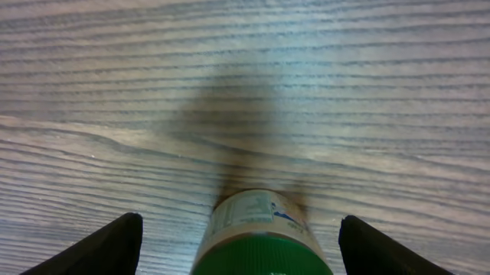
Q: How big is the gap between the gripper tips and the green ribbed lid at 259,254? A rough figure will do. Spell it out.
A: one centimetre
